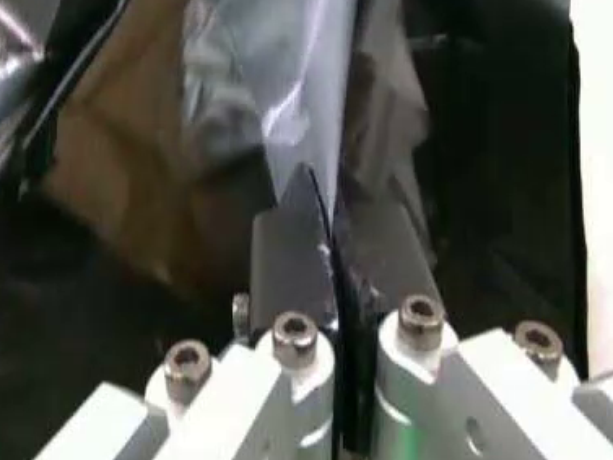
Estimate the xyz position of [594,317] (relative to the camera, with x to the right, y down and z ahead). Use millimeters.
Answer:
(250, 57, 488)

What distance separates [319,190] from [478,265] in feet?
0.99

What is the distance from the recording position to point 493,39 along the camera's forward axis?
0.35 metres

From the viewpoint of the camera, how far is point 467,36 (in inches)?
14.05

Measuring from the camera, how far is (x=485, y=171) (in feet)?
1.25

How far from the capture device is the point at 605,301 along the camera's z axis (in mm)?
481

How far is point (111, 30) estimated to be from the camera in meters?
0.23

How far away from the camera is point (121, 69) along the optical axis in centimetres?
22.5

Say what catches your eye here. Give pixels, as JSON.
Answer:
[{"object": "bag", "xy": [285, 36]}]

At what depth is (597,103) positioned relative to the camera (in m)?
0.43

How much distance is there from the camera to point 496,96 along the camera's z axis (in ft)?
1.17

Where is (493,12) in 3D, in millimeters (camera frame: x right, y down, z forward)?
(118, -104, 342)
